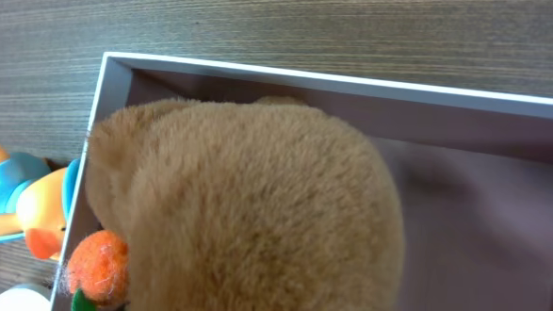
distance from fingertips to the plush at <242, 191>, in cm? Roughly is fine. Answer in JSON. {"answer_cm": 4}
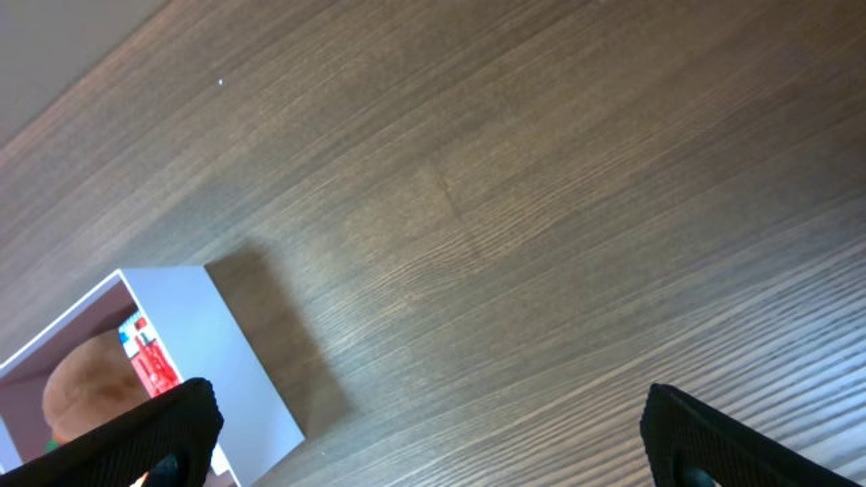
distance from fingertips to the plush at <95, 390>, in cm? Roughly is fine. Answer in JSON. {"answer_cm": 37}
